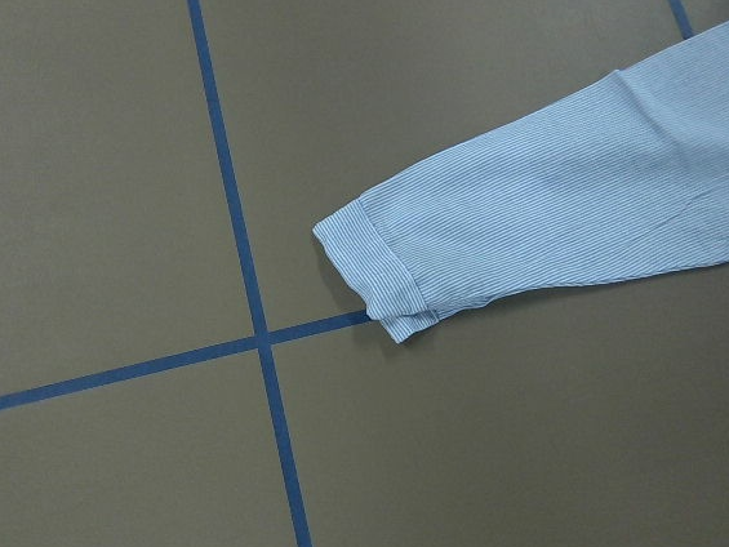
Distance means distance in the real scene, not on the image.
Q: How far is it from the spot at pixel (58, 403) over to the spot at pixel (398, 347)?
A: About 26 centimeters apart.
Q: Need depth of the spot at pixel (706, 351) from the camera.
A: 45 centimeters from the camera.
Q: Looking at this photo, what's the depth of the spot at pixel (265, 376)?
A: It's 45 centimeters away.
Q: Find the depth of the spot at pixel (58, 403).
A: It's 44 centimeters away.
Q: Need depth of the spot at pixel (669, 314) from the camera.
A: I'd say 45 centimeters.
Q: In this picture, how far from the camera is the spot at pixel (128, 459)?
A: Close to 43 centimeters.
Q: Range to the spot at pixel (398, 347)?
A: Somewhere near 45 centimeters.
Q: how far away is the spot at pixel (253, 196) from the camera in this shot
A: It's about 48 centimeters away.
